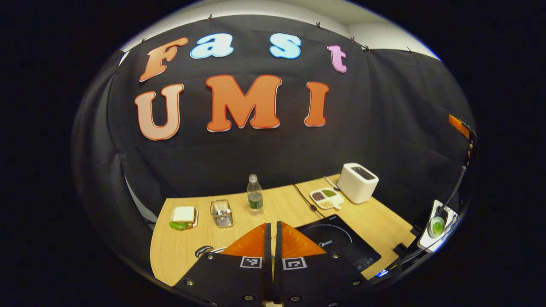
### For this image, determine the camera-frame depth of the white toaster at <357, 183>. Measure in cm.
Estimated at 49.8 cm.

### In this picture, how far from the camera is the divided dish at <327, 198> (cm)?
Around 58.7 cm.

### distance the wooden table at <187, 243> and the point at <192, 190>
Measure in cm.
Around 41.5 cm.

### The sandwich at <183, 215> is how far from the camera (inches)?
Maybe 16.6 in.

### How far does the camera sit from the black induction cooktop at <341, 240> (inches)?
It's roughly 12.6 in from the lens.

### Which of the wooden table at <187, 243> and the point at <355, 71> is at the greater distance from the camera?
That's the point at <355, 71>.

